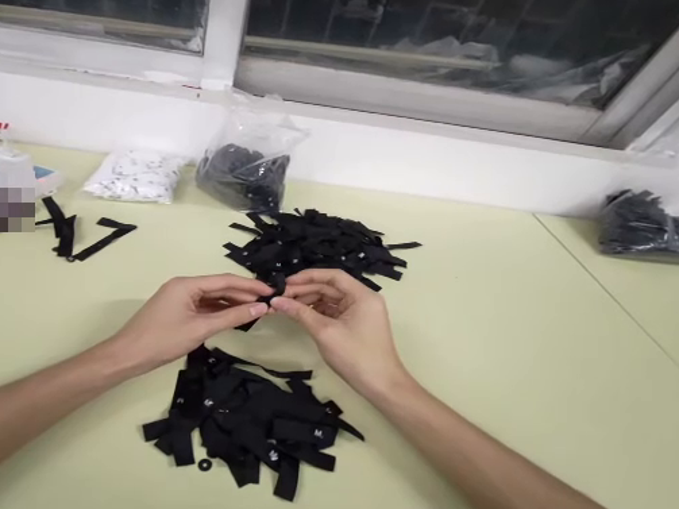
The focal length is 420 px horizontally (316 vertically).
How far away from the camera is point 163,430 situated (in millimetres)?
328

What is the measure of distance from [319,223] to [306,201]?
0.094 m

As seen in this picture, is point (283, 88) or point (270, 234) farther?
point (283, 88)

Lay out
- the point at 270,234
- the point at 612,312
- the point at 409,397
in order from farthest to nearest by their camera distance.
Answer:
the point at 612,312 → the point at 270,234 → the point at 409,397

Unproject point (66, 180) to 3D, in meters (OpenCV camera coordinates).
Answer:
(-0.380, -0.134, 0.519)

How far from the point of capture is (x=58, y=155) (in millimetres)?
576

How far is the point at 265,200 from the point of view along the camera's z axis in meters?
0.567

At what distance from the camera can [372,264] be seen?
1.755ft

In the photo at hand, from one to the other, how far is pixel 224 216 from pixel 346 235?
0.546 ft

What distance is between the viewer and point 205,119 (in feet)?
2.023

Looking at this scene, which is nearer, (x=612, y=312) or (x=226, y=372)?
(x=226, y=372)

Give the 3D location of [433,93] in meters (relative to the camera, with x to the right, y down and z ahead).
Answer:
(0.152, -0.353, 0.689)

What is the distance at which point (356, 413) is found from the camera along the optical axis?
0.391 meters

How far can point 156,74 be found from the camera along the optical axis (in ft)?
1.878

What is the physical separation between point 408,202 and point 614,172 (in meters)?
0.302

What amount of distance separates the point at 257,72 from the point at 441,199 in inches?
16.80

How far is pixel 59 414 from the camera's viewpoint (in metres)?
0.290

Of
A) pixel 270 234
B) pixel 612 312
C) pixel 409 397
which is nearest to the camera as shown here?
pixel 409 397

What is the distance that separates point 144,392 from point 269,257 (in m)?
0.223

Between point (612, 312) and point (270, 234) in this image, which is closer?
point (270, 234)

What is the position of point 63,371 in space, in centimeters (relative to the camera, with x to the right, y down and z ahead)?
(-19.8, 11.1, 29.2)

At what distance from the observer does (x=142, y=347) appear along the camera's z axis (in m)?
0.313

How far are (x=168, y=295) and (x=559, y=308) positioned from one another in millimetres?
474
